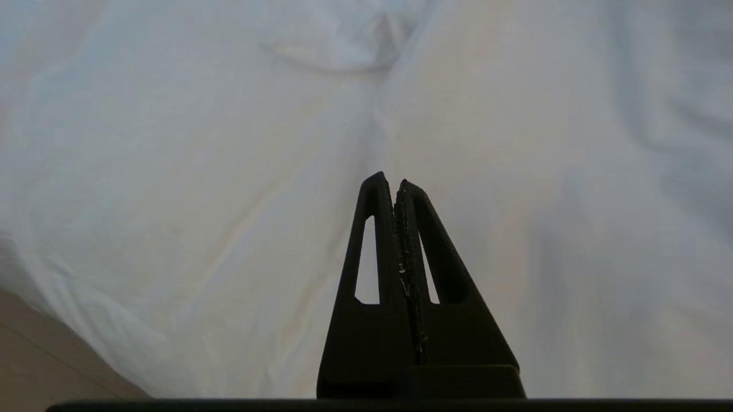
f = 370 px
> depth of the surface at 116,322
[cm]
33.6 centimeters
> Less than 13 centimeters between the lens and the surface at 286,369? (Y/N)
N
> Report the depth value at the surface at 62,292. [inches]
13.9 inches
